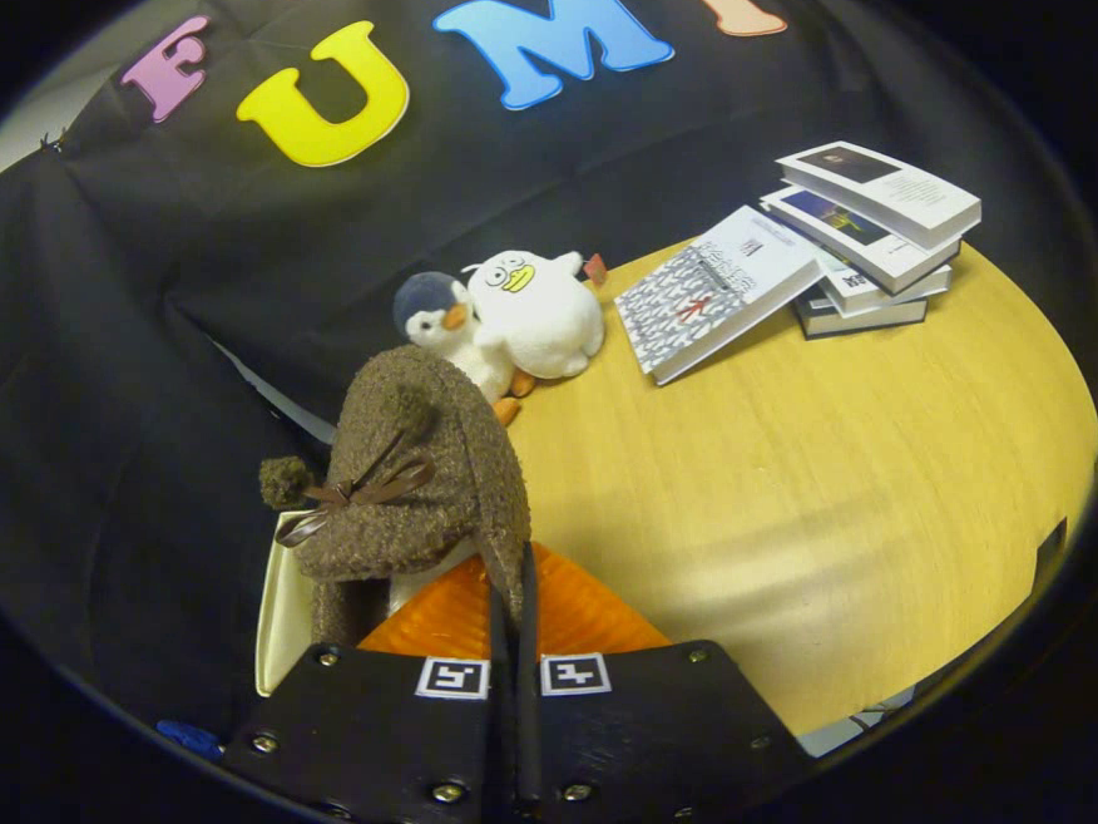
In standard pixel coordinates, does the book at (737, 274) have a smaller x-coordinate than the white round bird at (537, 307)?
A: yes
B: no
B

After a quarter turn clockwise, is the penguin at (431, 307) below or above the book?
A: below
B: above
B

